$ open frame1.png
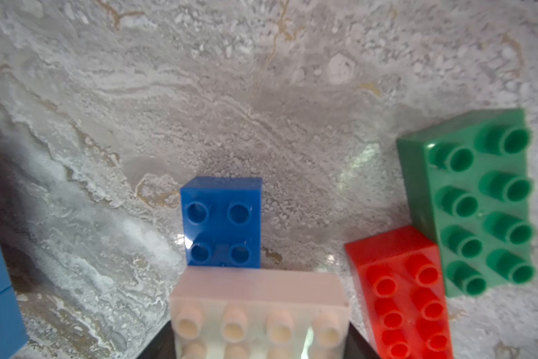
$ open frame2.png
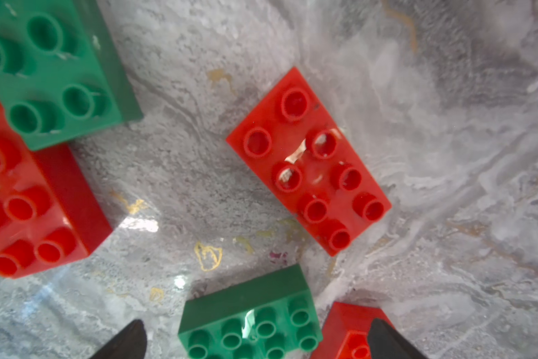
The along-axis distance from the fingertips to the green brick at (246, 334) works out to 0.01 m.
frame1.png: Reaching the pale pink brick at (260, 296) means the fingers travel 0.00 m to the right, 0.02 m up and 0.00 m back.
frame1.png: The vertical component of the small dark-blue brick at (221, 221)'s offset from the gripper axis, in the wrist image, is 0.04 m up.
